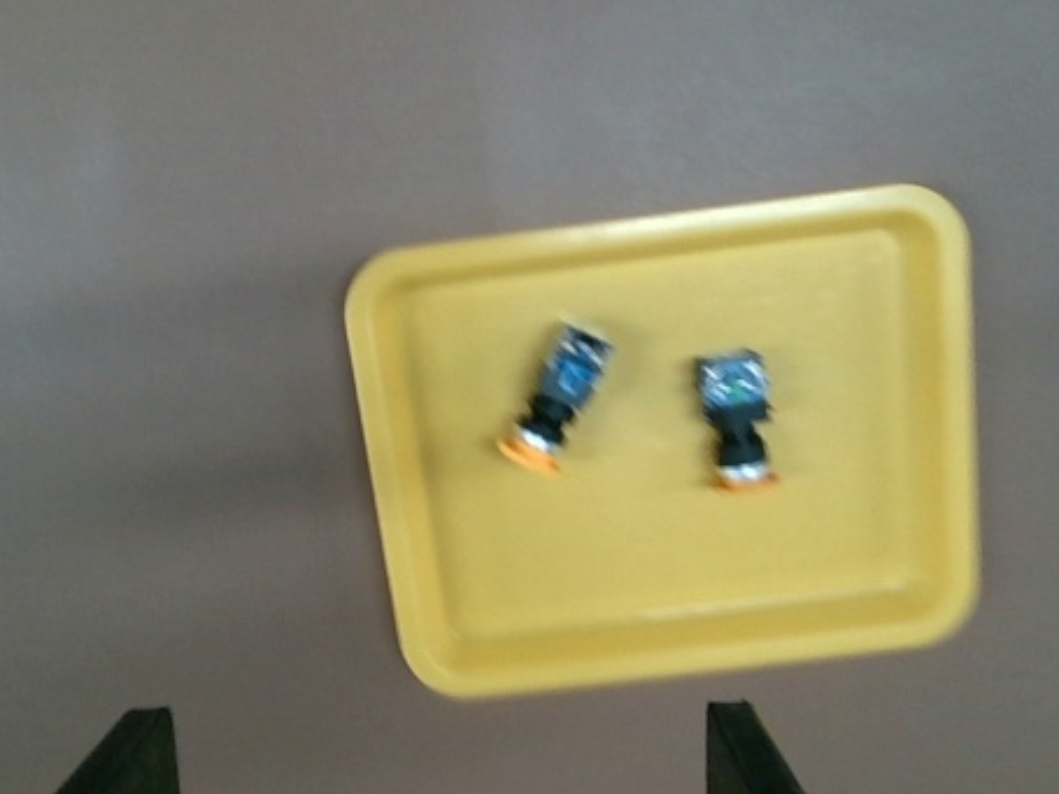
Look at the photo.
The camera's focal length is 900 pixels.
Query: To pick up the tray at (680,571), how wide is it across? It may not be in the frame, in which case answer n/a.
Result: 33.5 centimeters
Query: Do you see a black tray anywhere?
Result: No
